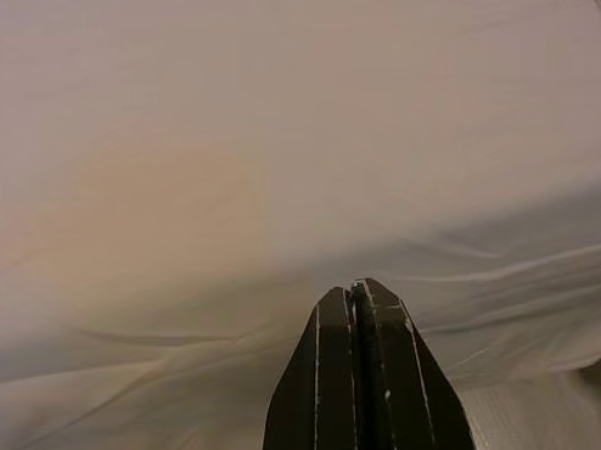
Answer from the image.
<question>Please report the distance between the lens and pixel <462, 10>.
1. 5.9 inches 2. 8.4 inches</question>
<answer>2. 8.4 inches</answer>
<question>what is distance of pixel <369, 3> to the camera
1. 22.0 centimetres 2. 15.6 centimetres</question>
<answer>1. 22.0 centimetres</answer>
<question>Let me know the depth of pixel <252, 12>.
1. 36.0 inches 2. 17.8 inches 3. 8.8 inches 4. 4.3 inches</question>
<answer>3. 8.8 inches</answer>
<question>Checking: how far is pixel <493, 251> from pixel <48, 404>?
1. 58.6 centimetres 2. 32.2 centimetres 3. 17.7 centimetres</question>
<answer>3. 17.7 centimetres</answer>
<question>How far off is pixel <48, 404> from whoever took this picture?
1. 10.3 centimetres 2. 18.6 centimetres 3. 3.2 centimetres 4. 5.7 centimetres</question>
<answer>2. 18.6 centimetres</answer>
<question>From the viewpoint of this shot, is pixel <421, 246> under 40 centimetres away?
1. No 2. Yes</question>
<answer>2. Yes</answer>
